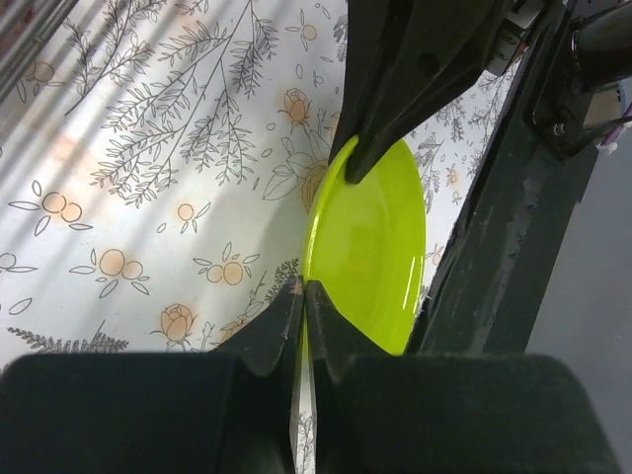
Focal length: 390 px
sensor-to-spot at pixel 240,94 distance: 21.4 cm.
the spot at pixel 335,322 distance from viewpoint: 9.9 cm.
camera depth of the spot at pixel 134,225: 19.1 cm.
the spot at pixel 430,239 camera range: 28.5 cm.
